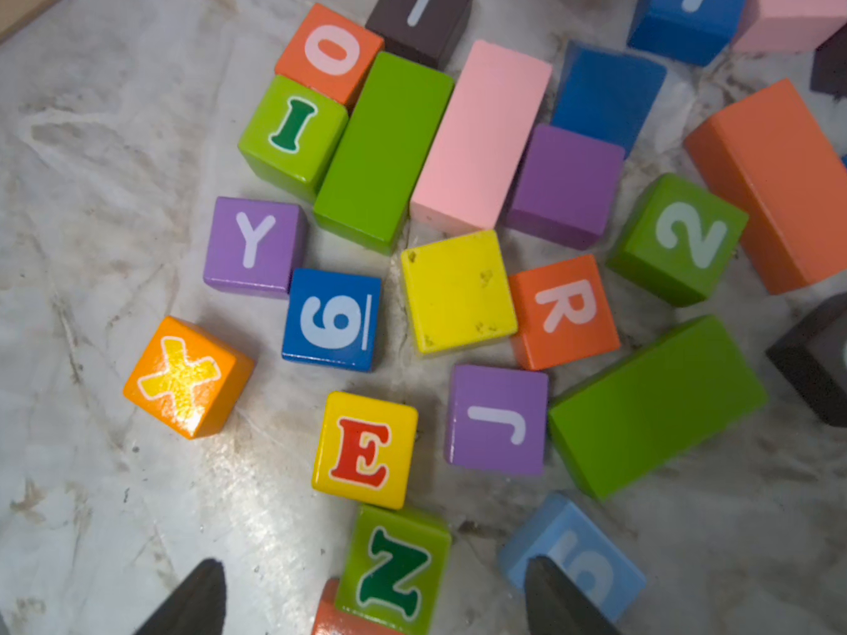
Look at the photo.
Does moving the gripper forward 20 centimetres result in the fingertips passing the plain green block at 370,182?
yes

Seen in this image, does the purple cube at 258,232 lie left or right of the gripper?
left

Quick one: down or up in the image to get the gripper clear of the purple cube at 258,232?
down

